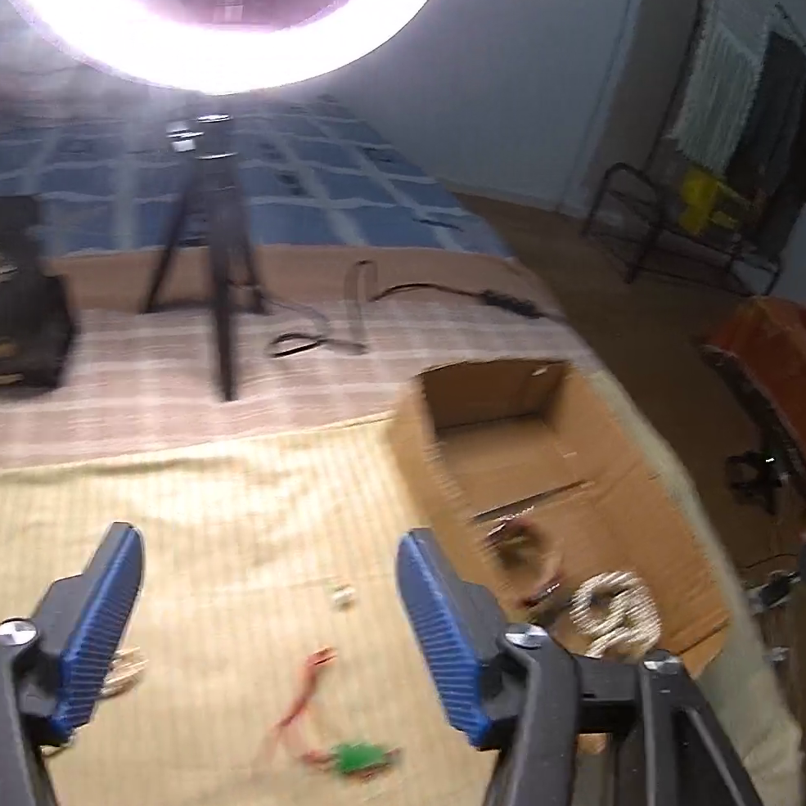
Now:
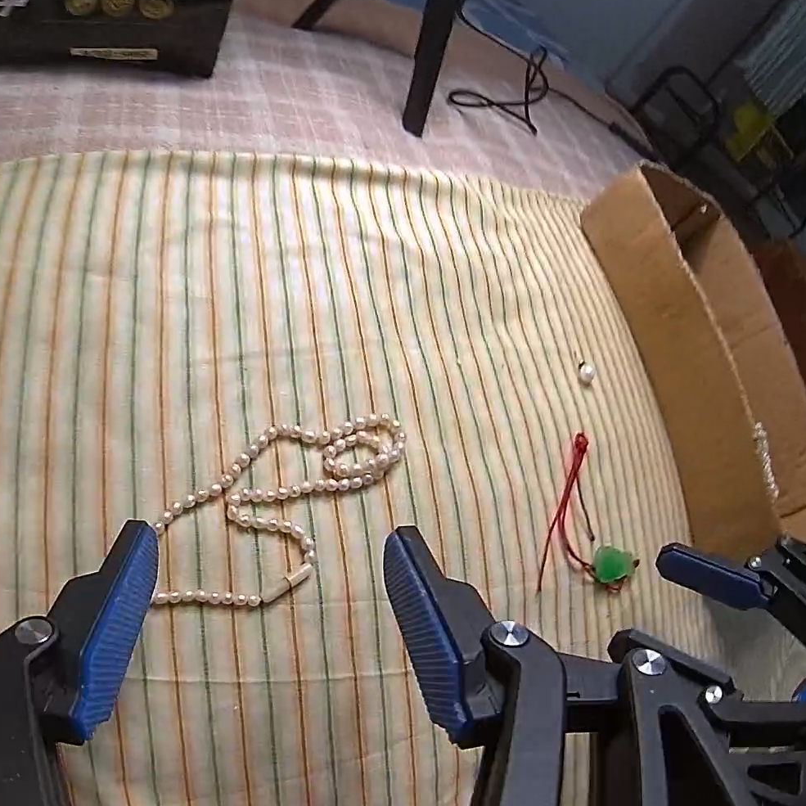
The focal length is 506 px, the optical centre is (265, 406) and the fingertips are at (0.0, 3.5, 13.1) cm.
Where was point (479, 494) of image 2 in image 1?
[204, 704]
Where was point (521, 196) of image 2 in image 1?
[309, 439]
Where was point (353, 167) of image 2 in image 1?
[143, 461]
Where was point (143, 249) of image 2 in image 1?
out of view
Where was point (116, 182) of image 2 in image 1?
out of view
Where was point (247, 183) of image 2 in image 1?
[58, 488]
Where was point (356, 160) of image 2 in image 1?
[147, 453]
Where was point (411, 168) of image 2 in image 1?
[195, 448]
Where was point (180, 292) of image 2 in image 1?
[6, 574]
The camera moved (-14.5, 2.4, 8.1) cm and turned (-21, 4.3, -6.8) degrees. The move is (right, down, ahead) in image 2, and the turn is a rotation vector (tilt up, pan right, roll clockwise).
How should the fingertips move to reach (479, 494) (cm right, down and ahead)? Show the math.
In image 1: (204, 704)
Lens distortion: too large to triangulate
Depth ≈ 17.9 cm
Right of the camera ≈ 8.2 cm
Down from the camera ≈ 3.4 cm
From the fingertips = (right, down, depth) − fingertips = (8.2, 3.4, 17.9) − (0.0, 3.5, 13.1) = (8.2, -0.1, 4.8) cm
Between the fingers? no
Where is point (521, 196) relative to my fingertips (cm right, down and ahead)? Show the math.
In image 1: (309, 439)
Lens distortion: too large to triangulate
Depth ≈ 26.3 cm
Right of the camera ≈ 15.8 cm
Down from the camera ≈ -12.9 cm
From the fingertips = (right, down, depth) − fingertips = (15.8, -12.9, 26.3) − (0.0, 3.5, 13.1) = (15.8, -16.4, 13.2) cm
Between the fingers? no
